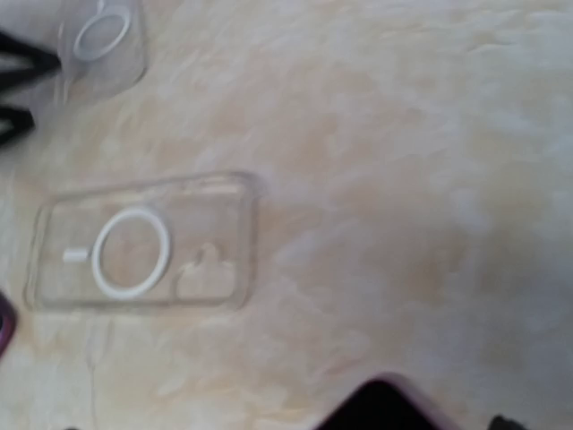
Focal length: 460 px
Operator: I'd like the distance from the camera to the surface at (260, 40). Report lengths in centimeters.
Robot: 29.1
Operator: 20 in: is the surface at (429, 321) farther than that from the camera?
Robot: no
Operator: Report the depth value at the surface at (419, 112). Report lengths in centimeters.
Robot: 23.8
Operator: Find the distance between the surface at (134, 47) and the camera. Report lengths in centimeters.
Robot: 32.7
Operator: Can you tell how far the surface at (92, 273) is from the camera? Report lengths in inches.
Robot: 10.3
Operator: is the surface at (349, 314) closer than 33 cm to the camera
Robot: yes
